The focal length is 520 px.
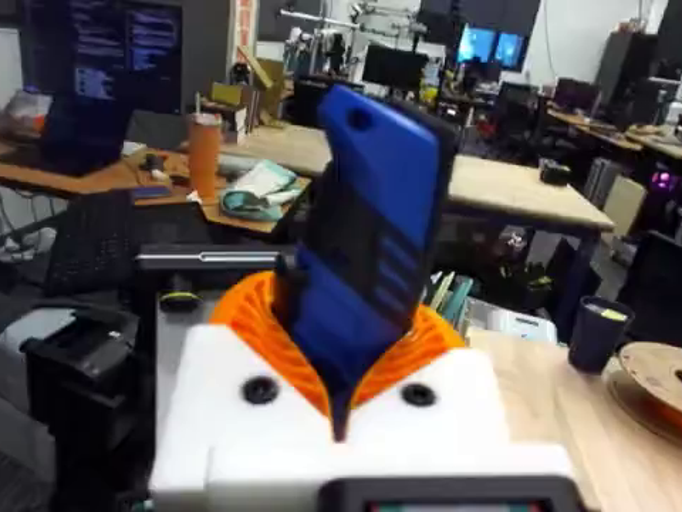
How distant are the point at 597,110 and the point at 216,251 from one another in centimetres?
644.4

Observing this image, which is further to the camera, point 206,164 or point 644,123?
point 644,123

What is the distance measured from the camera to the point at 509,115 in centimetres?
580.8

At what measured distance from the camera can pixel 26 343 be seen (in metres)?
0.348

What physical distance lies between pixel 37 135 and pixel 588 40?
241.93 inches

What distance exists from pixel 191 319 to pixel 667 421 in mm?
731

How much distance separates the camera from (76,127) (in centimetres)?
184.4

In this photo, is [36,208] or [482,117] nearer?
[36,208]

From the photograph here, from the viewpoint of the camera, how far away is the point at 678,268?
1.646 metres

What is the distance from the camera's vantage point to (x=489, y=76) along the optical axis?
249.28 inches

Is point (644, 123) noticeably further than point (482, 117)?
No

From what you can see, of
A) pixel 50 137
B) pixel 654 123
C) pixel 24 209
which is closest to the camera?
pixel 50 137

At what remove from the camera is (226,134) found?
239.8 cm

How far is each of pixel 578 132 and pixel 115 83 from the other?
15.531 ft

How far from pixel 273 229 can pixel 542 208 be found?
1.152 m

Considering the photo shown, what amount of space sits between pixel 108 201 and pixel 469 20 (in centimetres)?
609.2

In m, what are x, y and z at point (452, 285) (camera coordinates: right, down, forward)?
(0.174, 0.045, 0.819)

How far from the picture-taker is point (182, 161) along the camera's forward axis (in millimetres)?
1903

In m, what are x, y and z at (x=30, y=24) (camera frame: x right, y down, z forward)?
(-1.125, -0.838, 1.833)

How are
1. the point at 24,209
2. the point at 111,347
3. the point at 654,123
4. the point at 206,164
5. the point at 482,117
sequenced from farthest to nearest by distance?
the point at 482,117 > the point at 654,123 > the point at 24,209 > the point at 206,164 > the point at 111,347

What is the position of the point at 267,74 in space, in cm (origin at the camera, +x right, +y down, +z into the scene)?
(-42.1, -104.1, 295.6)

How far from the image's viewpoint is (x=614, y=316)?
2.595 ft

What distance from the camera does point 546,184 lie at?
2522mm
